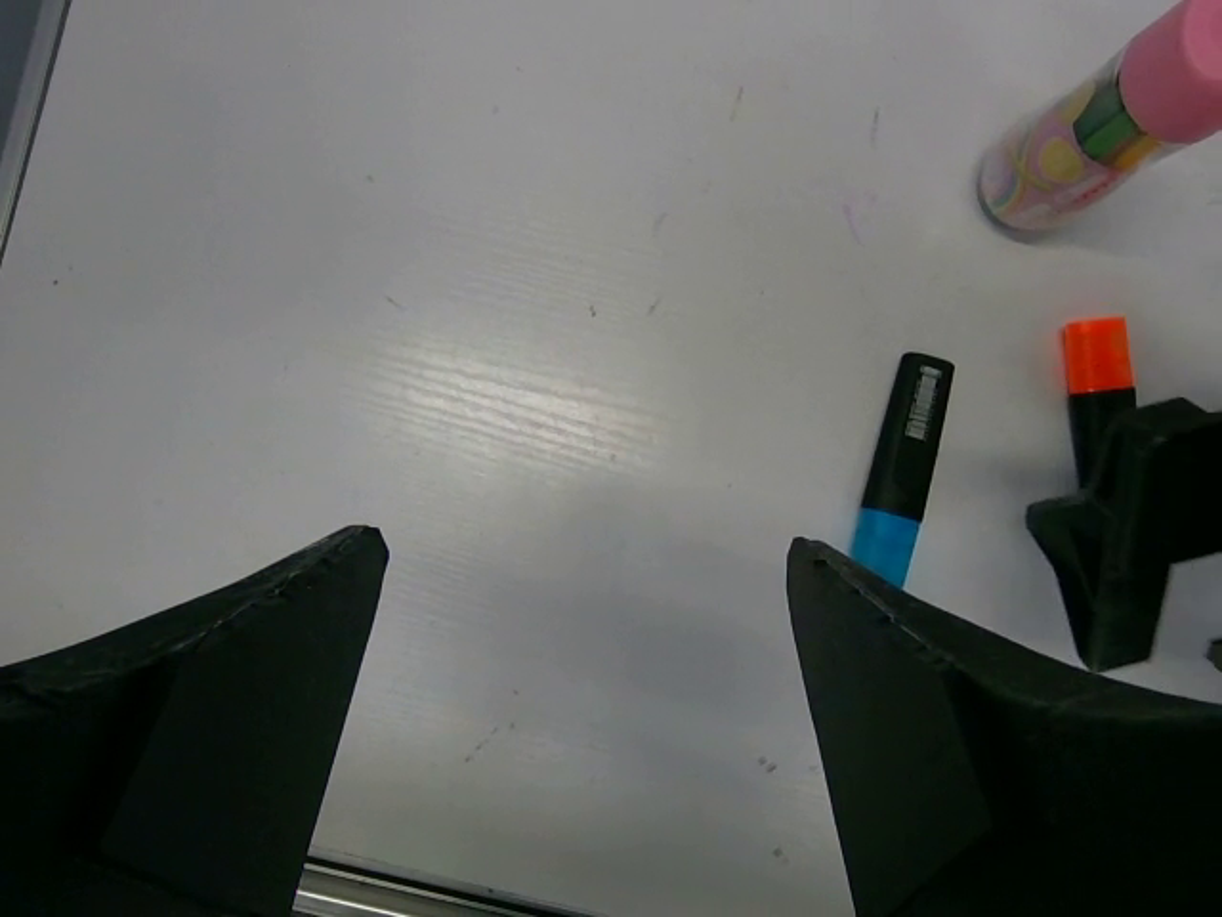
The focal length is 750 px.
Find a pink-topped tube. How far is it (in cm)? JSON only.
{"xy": [1152, 104], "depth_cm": 24.1}
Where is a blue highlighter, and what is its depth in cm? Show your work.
Position in the image: (909, 438)
Endpoints: (874, 461), (933, 476)
Size in the image = √((933 − 874)² + (476 − 461)²) = 61 px
True size ≈ 2.7 cm
Depth = focal length × true size / size in the image = 750 × 2.7 / 61 = 33.2 cm
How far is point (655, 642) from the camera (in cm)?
33.6
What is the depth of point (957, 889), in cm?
7.8
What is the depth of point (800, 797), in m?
0.337
